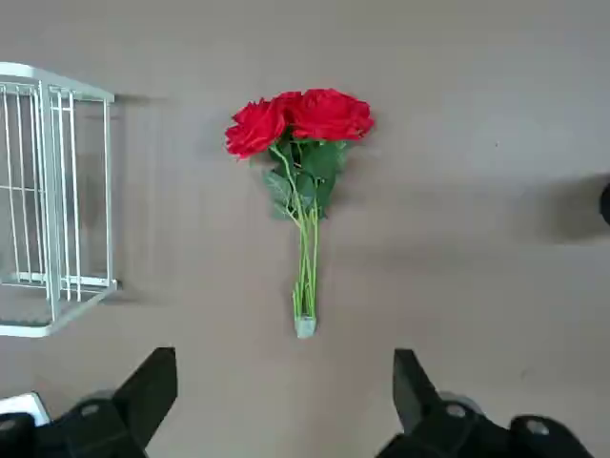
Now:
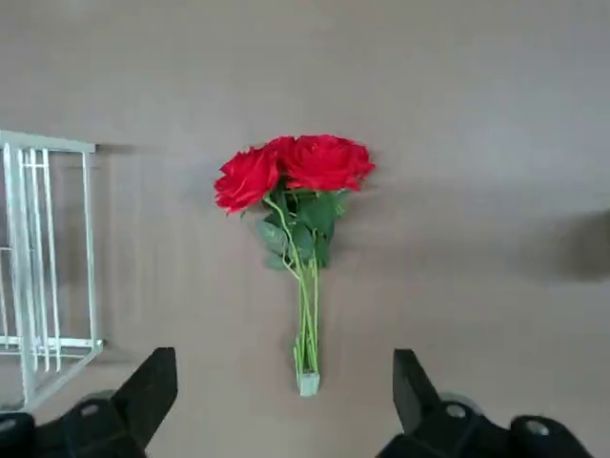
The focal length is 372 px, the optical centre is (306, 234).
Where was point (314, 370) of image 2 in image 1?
[310, 314]
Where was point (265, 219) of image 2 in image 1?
[271, 170]
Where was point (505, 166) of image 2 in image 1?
[501, 128]
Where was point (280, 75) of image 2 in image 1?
[290, 33]
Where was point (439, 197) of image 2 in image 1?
[437, 156]
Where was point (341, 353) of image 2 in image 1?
[338, 300]
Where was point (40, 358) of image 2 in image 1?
[62, 291]
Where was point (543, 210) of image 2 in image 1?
[535, 172]
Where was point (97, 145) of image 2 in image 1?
[116, 95]
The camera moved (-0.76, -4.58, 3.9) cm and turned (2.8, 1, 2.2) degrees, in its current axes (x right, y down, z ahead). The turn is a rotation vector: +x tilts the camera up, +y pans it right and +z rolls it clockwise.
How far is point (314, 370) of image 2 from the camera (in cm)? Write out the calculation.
Match in image 1: (310, 314)
Lens distortion: small
With the camera's turn undone = (310, 314) rotated by (-2.8, -1, -2.2) degrees = (307, 333)
Disparity in y = 333 - 370 = -37 px
Pixels from centre = 333 - 234 = 99 px
Depth = (focal length * move down - pixels from centre * move ahead) / disparity = (372 * (-4.58) - 99 * 3.9) / (-37) = (-1703.76 - 386.1) / (-37) = -2089.86 / (-37) = 56.5 cm
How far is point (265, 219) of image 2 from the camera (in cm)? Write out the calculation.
Match in image 1: (271, 170)
Lens distortion: small
With the camera's turn undone = (271, 170) rotated by (-2.8, -1, -2.2) degrees = (263, 190)
Disparity in y = 190 - 219 = -29 px
Pixels from centre = 190 - 234 = -44 px
Depth = (focal length * move down - pixels from centre * move ahead) / disparity = (372 * (-4.58) - (-44) * 3.9) / (-29) = (-1703.76 - (-171.6)) / (-29) = -1532.16 / (-29) = 52.8 cm
